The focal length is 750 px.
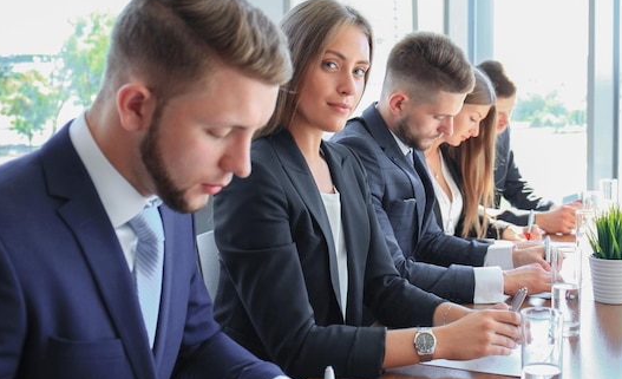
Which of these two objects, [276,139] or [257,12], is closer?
[257,12]

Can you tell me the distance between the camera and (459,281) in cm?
190

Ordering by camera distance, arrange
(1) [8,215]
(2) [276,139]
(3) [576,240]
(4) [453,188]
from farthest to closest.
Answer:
(4) [453,188]
(3) [576,240]
(2) [276,139]
(1) [8,215]

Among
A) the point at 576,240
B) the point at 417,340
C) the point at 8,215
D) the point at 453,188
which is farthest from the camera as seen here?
the point at 453,188

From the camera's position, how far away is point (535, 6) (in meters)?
5.00

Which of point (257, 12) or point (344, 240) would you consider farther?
point (344, 240)

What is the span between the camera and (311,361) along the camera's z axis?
1396 mm

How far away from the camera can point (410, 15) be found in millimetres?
4220

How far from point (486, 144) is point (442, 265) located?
2.30 ft

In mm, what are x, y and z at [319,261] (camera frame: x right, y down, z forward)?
(18, 157, 1636)

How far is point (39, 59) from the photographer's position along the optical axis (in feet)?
8.12

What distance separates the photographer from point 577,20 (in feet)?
15.7

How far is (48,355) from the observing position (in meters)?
0.98

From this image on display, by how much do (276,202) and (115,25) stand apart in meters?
0.56

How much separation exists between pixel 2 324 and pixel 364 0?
137 inches

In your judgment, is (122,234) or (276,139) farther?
(276,139)

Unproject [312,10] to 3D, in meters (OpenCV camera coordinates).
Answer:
(0.00, -0.43, 1.78)

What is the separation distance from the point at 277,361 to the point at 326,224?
34cm

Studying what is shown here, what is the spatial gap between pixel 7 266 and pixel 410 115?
1669mm

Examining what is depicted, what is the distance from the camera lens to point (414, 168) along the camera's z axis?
257cm

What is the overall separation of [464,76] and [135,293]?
159 cm

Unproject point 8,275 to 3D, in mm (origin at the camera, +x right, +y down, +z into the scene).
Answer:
(-370, 106, 925)

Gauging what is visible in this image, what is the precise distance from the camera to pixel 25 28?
7.90 feet
